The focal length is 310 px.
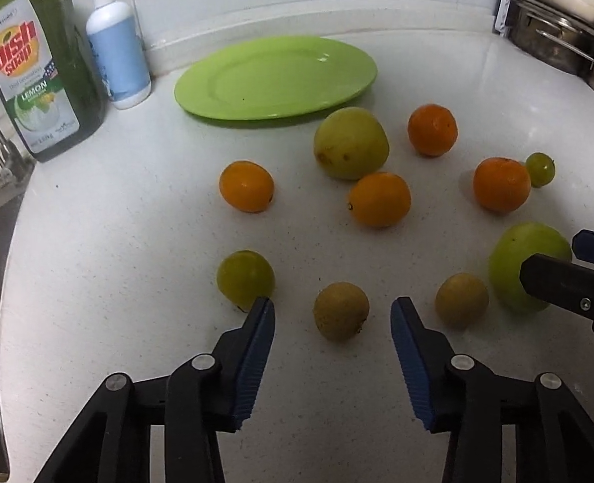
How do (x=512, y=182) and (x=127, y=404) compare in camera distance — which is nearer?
(x=127, y=404)

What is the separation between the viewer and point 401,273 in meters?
0.167

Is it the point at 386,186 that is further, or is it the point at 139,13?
the point at 139,13

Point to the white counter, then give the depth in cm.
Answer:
(135, 286), 17.4 cm

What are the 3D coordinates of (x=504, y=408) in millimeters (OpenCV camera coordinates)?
(51, 44, 56)

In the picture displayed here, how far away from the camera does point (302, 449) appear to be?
118 millimetres

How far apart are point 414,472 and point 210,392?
10.6cm

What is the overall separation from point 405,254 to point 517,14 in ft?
2.204

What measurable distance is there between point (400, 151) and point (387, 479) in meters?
0.225

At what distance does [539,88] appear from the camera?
318 mm

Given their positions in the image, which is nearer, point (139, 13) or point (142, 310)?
point (142, 310)

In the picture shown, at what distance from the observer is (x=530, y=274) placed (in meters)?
0.109

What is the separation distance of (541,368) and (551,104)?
1.260ft

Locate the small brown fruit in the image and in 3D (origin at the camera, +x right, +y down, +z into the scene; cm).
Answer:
[341, 312], at (1.9, 3.2, 13.4)

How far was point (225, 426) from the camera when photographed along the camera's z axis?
0.065 metres

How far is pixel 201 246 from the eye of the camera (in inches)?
7.43

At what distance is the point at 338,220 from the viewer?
0.631ft

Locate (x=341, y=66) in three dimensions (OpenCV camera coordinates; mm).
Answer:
(46, -199, 307)

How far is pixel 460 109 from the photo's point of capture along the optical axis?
26.9cm
